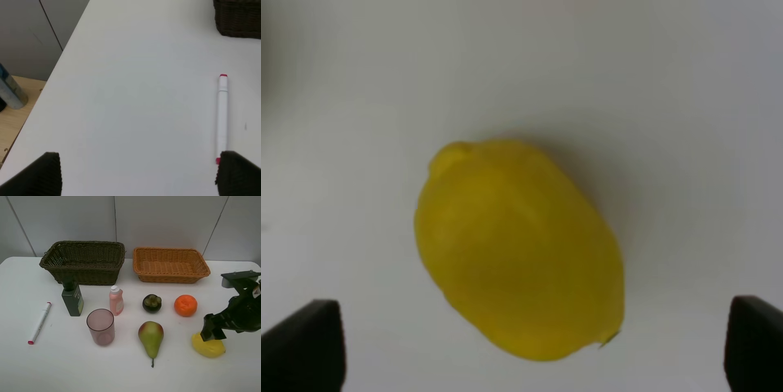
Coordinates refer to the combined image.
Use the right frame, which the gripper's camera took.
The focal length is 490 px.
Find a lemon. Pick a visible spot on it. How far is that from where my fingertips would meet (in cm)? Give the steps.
Where the fingertips would meet: at (540, 325), depth: about 12.0 cm
Lemon: at (517, 249), depth: about 16.5 cm
Forward = object depth - fingertip depth = 16.5 - 12.0 = 4.5 cm
Right of the fingertips: about -0.6 cm
Down from the fingertips: about -1.4 cm
Distance = sqrt(forward^2 + right^2 + down^2) = sqrt(4.5^2 + (-0.6)^2 + (-1.4)^2) = 4.8 cm
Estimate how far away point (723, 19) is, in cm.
19.3
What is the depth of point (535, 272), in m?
0.166
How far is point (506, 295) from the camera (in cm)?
16.8
